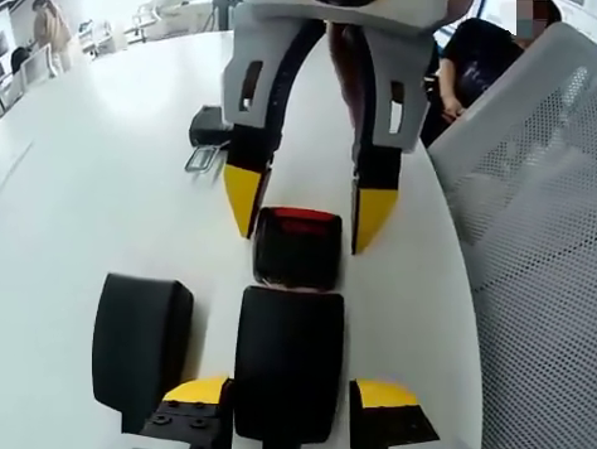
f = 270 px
(1) Distance of the spot at x=203, y=399 from the lens?
[A] 3 inches
[B] 2 inches
Solution: A
(2) Which has the larger distance to the camera, the spot at x=416, y=158 or the spot at x=134, y=414?
[A] the spot at x=416, y=158
[B] the spot at x=134, y=414
Solution: A
(3) For this image, determine the depth of the spot at x=213, y=315.
[A] 5 inches
[B] 3 inches
[C] 9 inches
Solution: A
(4) I'm wondering how far the spot at x=467, y=115 is from the spot at x=203, y=399.
[A] 7 inches
[B] 12 inches
Solution: B
(5) What's the distance to the spot at x=420, y=222 from the camera position?
[A] 27 inches
[B] 7 inches
[C] 4 inches
[D] 14 inches
Solution: B
